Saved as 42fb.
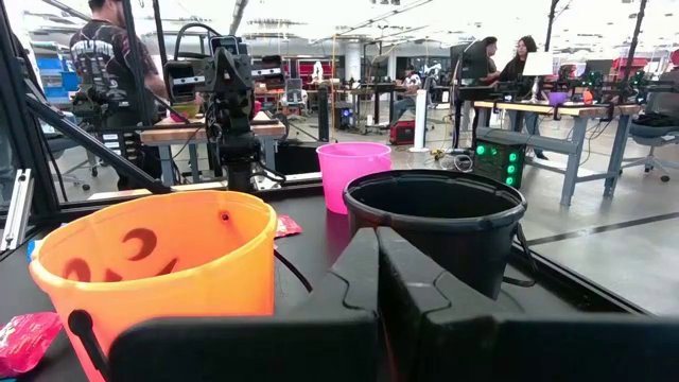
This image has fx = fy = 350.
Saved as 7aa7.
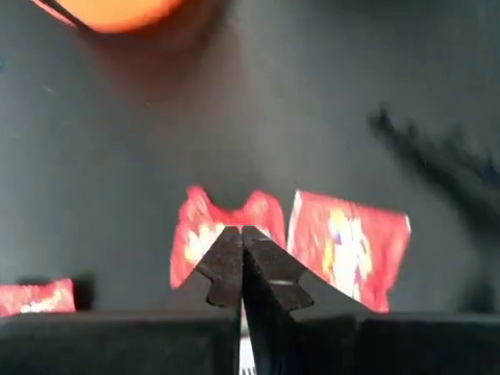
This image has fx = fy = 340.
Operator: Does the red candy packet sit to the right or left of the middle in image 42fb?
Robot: Left
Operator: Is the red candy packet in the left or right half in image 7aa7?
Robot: Left
